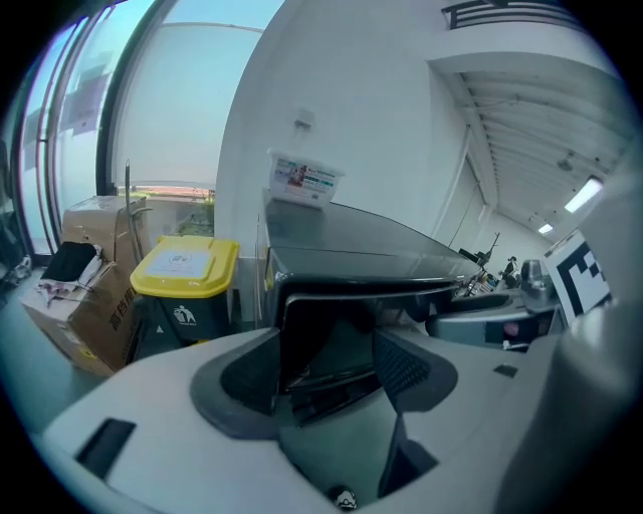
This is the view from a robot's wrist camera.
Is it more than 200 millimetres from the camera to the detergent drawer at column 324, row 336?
no
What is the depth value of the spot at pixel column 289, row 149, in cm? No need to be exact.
67
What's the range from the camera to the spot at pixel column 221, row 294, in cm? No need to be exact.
45
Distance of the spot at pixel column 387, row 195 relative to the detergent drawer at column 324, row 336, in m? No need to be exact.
1.24
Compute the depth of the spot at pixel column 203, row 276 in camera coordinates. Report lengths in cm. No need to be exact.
41
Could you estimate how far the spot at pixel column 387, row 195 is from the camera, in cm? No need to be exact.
110
